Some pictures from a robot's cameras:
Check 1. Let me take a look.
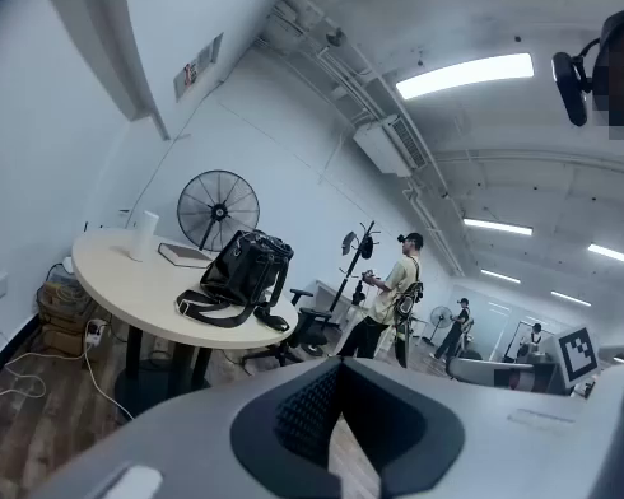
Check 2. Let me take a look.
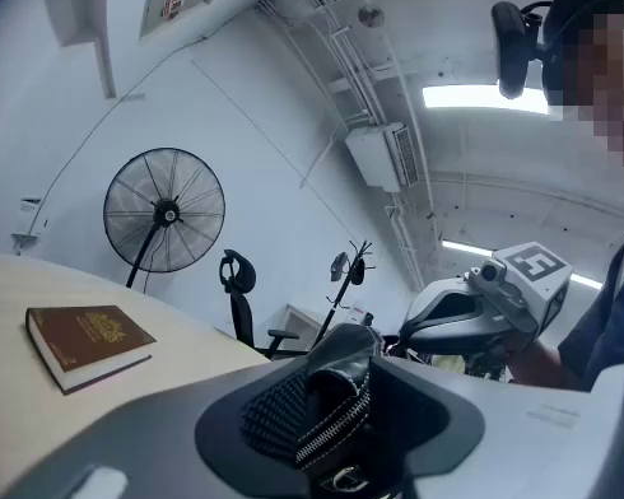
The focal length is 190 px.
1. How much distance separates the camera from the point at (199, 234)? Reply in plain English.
The point at (199, 234) sits about 124 cm away.
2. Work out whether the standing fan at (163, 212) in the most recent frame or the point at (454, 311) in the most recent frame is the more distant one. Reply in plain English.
The standing fan at (163, 212) in the most recent frame.
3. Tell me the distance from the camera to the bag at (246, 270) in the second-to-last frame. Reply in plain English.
62 cm or so.
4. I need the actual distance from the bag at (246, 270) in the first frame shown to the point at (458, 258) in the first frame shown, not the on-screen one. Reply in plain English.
I'd say 595 cm.
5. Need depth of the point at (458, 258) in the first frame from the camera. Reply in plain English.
Its depth is about 458 cm.
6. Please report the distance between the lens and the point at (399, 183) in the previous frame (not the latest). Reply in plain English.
The depth is 343 cm.
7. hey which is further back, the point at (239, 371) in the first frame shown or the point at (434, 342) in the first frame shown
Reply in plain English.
The point at (434, 342) in the first frame shown, I'd say.
